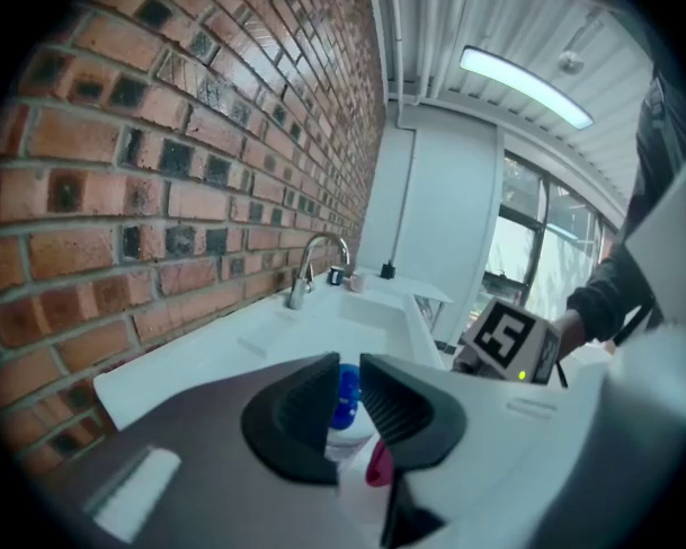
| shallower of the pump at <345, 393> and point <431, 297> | The pump at <345, 393> |
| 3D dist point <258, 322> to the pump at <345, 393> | 1 foot |
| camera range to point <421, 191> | 5 feet |
